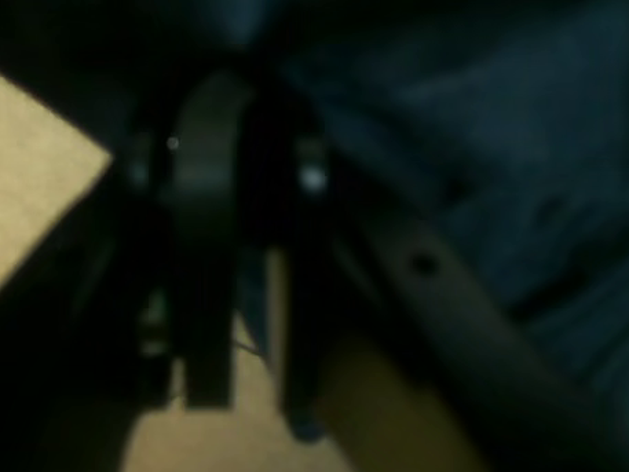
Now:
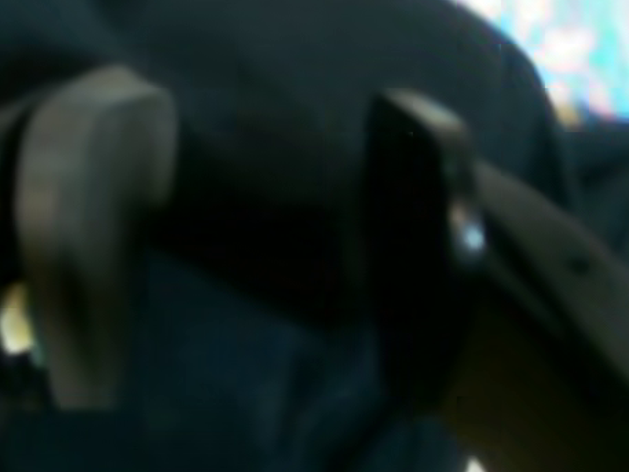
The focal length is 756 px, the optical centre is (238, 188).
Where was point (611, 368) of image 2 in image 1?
on the gripper
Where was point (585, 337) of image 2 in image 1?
on the gripper
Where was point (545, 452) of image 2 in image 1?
on the gripper
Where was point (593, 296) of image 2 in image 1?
on the gripper
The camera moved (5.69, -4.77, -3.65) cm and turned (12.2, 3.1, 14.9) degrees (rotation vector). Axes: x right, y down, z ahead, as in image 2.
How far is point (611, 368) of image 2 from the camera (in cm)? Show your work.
In image 1: it moves with the camera, so can't triangulate
Depth by eye ≈ 6.5 cm
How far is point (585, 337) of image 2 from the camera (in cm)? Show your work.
In image 1: it moves with the camera, so can't triangulate
Depth by eye ≈ 6.9 cm
